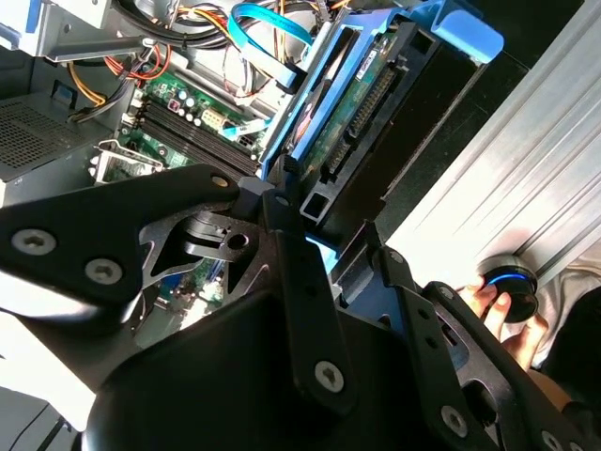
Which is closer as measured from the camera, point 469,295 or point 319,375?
point 319,375

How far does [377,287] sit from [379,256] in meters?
0.014

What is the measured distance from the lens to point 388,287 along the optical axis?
0.358 ft

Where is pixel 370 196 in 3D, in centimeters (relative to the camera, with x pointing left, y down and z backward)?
(-2.8, -1.1, -14.8)

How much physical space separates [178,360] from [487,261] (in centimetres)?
44.1

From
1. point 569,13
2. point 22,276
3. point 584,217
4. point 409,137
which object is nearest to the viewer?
point 22,276

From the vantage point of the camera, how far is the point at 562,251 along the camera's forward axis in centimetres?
41.9

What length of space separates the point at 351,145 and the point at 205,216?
63 mm

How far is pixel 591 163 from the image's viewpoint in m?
0.371

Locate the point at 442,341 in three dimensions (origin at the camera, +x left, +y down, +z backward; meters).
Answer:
(-0.035, 0.029, -0.090)

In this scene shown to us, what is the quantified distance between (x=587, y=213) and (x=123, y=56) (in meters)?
0.492

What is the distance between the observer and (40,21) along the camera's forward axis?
0.712ft

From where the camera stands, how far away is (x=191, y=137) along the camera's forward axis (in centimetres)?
38.6

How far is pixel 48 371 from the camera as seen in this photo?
0.204 ft

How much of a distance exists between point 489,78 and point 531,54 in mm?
21

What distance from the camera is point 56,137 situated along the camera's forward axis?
350 millimetres

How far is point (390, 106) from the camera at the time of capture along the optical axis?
0.434ft

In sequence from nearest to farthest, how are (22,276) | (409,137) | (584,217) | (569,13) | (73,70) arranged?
1. (22,276)
2. (409,137)
3. (569,13)
4. (73,70)
5. (584,217)

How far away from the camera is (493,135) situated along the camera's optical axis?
0.371 m

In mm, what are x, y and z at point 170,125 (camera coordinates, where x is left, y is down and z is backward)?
(133, -102, -383)

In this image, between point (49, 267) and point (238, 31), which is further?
point (238, 31)

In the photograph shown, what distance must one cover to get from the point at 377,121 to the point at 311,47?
0.137 metres

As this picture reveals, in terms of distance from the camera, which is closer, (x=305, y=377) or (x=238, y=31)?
(x=305, y=377)
